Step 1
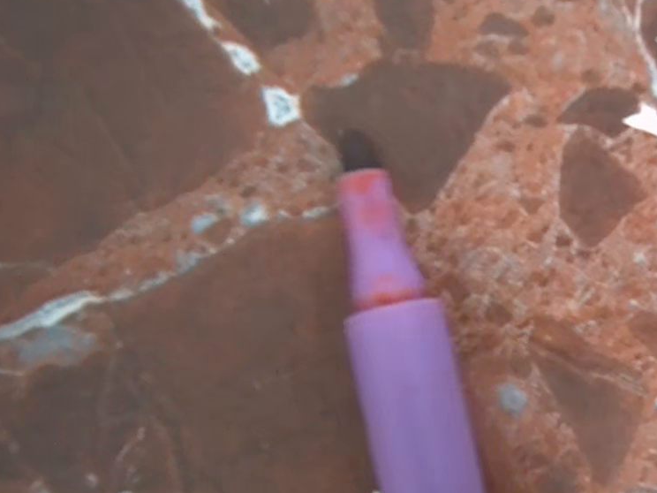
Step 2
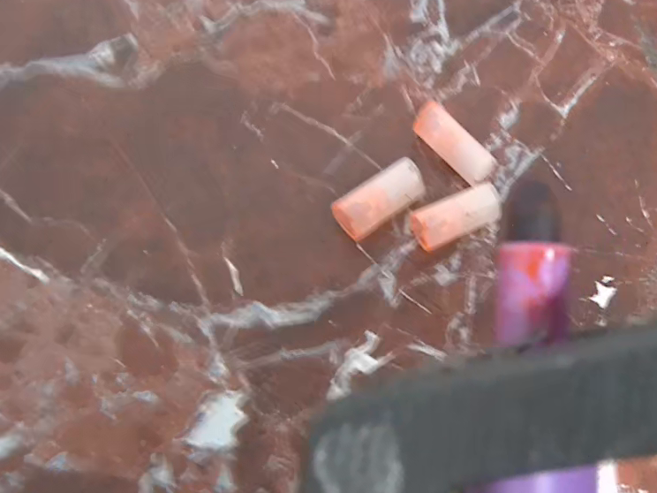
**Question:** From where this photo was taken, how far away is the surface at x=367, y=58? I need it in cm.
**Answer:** The distance from the camera to the surface at x=367, y=58 is 29.2 centimetres.

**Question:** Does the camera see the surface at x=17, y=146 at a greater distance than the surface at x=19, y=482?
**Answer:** yes

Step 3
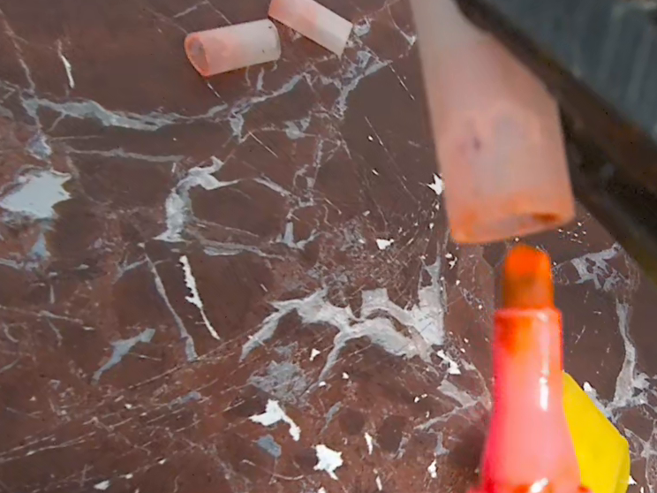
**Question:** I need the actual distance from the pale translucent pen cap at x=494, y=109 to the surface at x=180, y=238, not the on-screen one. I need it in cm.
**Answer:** As the crow flies, the pale translucent pen cap at x=494, y=109 to the surface at x=180, y=238 is 19.4 centimetres.

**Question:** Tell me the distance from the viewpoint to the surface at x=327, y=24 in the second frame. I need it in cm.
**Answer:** The distance between the camera and the surface at x=327, y=24 in the second frame comes out to 30.1 centimetres.

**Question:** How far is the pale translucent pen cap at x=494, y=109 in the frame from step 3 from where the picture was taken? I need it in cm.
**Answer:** The picture puts the pale translucent pen cap at x=494, y=109 in the frame from step 3 at a depth of 6.6 centimetres.

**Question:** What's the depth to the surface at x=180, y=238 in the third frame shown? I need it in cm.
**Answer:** The surface at x=180, y=238 in the third frame shown lies at roughly 24.7 centimetres from the camera.

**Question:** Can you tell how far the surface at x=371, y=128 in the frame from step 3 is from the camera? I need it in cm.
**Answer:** The distance between the lens and the surface at x=371, y=128 in the frame from step 3 is 30.7 centimetres.

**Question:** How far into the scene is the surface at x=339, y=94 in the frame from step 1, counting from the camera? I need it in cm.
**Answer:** The distance from the camera to the surface at x=339, y=94 in the frame from step 1 is 10.7 centimetres.

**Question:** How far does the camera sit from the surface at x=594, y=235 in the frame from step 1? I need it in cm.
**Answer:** Along the camera's viewing axis, the surface at x=594, y=235 in the frame from step 1 is 9.4 centimetres out.

